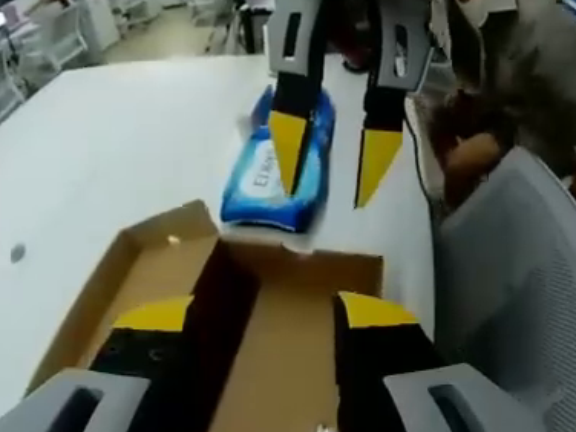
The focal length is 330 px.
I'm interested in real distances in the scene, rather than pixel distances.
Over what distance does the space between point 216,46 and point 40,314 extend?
2.809 meters

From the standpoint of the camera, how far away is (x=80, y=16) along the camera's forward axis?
2549 mm

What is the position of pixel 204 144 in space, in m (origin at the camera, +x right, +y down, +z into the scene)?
(-0.146, -0.122, 0.540)

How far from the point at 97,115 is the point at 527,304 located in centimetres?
85.8

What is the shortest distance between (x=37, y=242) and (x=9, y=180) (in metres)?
0.266

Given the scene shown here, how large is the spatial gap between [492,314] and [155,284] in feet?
1.110

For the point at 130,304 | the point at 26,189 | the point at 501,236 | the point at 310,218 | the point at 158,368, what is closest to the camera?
the point at 158,368

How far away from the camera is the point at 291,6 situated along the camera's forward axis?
0.146 metres

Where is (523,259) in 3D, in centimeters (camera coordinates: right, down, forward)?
(21.8, 5.2, 24.2)

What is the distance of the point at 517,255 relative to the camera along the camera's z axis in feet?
0.825

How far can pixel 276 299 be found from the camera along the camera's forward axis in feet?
1.149

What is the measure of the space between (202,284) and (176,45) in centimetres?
335.6

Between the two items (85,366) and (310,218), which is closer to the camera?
(85,366)

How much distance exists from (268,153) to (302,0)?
0.306m

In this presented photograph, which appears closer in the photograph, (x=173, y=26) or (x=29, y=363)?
(x=29, y=363)

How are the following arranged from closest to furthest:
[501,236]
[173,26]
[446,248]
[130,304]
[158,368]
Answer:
[158,368] → [501,236] → [130,304] → [446,248] → [173,26]

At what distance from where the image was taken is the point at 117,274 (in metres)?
0.352

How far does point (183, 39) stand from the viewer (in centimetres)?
300.5

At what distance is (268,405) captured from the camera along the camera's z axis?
27.6cm

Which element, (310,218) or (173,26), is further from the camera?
(173,26)

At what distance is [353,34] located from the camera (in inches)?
7.03

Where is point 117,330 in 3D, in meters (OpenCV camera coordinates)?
(-0.048, 0.035, 0.081)

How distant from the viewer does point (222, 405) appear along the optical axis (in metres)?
0.276
